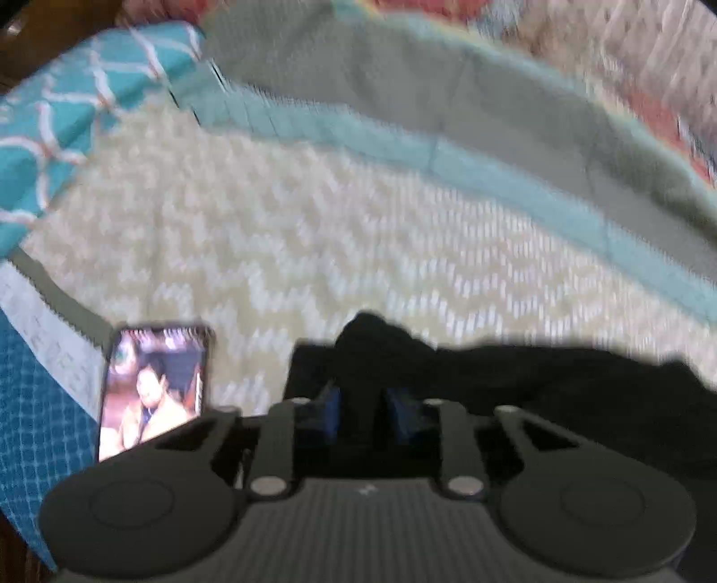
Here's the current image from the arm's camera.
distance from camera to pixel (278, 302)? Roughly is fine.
Looks like 20 centimeters.
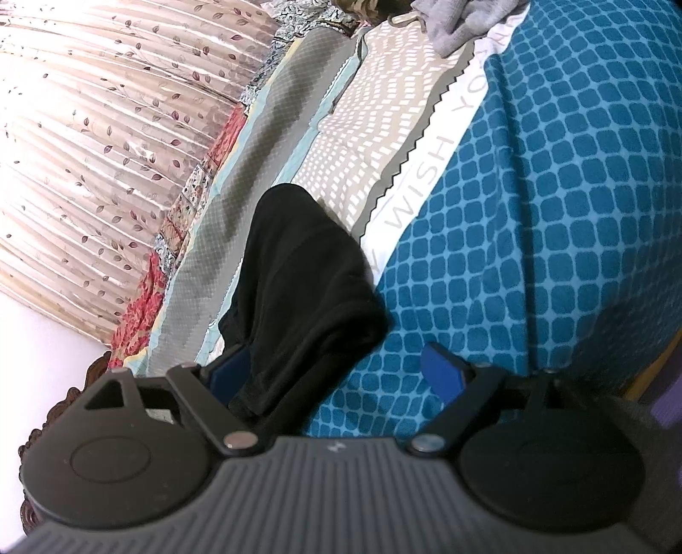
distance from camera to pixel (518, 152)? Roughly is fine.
Looks like 13 centimeters.
